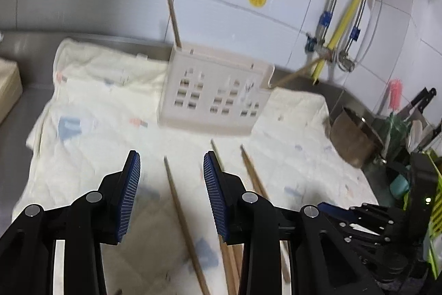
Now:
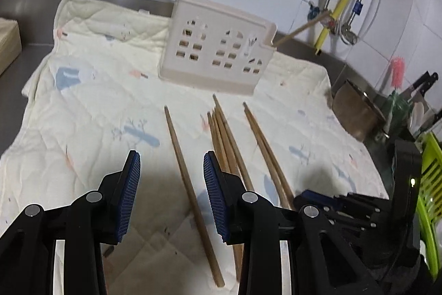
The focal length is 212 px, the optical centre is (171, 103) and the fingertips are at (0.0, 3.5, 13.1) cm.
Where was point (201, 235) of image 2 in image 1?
[198, 278]
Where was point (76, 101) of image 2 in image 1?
[79, 154]
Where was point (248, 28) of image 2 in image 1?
[245, 75]
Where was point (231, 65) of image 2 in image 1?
[228, 111]
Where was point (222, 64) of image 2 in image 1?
[220, 110]
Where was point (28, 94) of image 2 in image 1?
[32, 146]
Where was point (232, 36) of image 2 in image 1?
[229, 84]
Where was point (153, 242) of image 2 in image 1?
[156, 285]
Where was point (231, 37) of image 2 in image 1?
[228, 85]
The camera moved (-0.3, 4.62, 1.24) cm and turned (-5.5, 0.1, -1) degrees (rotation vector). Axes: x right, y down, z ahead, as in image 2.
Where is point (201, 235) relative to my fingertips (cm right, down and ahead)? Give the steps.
Match in image 1: (198, 278)
Lens distortion: too large to triangulate
Estimated depth ≈ 17.4 cm
Right of the camera ≈ 2.9 cm
Down from the camera ≈ 12.7 cm
Offset = (right, down, depth) - fingertips = (2.9, 12.7, 17.4) - (0.0, 3.5, 13.1) = (2.9, 9.2, 4.3) cm
Between the fingers? no
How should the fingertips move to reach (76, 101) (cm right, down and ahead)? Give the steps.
Match in image 1: (79, 154)
Lens distortion: too large to triangulate
Estimated depth ≈ 27.0 cm
Right of the camera ≈ -13.1 cm
Down from the camera ≈ -0.3 cm
Offset = (right, down, depth) - fingertips = (-13.1, -0.3, 27.0) - (0.0, 3.5, 13.1) = (-13.1, -3.8, 13.9) cm
Between the fingers? no
